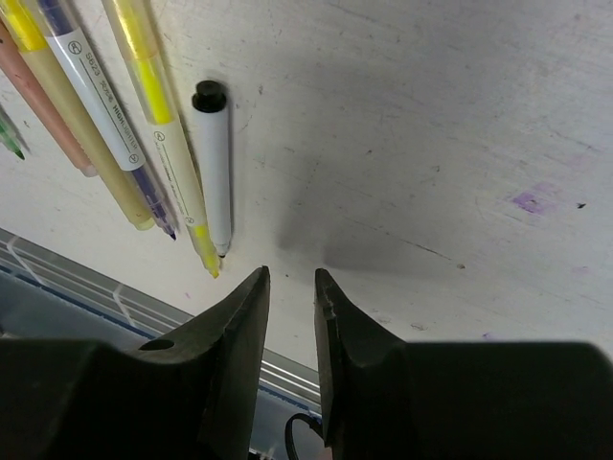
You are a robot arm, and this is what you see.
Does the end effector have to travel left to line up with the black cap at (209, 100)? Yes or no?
Yes.
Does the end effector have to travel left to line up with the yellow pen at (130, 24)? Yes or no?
Yes.
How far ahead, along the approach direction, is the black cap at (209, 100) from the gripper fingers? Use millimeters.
15 mm.
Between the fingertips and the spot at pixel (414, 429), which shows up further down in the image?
The spot at pixel (414, 429).
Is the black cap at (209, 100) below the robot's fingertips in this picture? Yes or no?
No.
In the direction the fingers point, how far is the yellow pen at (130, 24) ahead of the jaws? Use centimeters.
2 cm.
